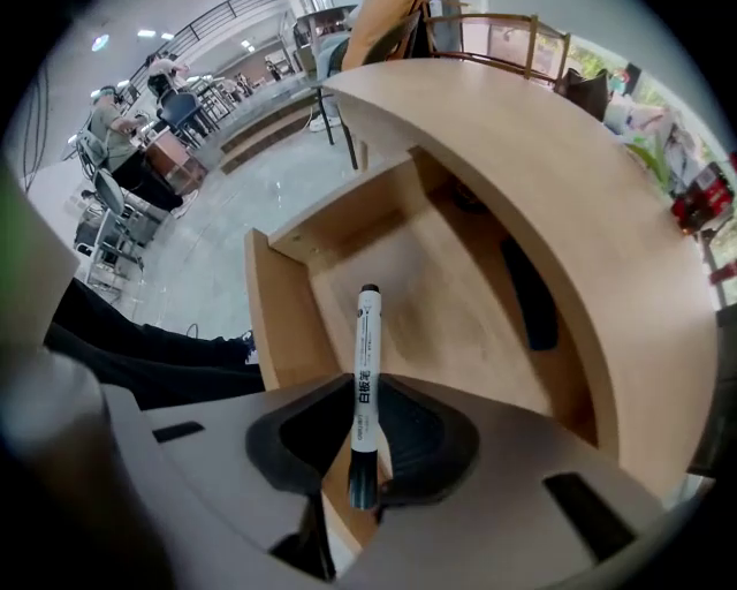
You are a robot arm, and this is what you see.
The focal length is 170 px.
[INFO] the spot at pixel 428,154 vs the spot at pixel 296,379 nearer camera: The spot at pixel 296,379.
[INFO] lens-to-spot at pixel 253,259 distance: 15.4 cm.
[INFO] the spot at pixel 456,312 camera distance: 16.4 cm.
[INFO] closest between the spot at pixel 468,335 and the spot at pixel 508,191: The spot at pixel 508,191.
[INFO] depth at the spot at pixel 462,272: 17.2 cm.
